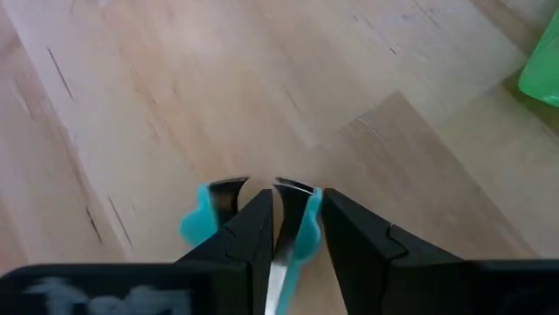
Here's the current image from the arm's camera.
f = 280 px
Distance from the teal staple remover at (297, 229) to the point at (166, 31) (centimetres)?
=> Roughly 10.8 centimetres.
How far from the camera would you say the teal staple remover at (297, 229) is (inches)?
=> Roughly 4.1 inches.
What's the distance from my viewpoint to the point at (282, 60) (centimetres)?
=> Roughly 12.0 centimetres.
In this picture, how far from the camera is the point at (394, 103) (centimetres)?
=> Roughly 10.9 centimetres.
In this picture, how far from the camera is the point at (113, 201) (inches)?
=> Roughly 5.0 inches.
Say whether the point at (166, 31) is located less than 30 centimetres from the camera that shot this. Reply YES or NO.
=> YES.
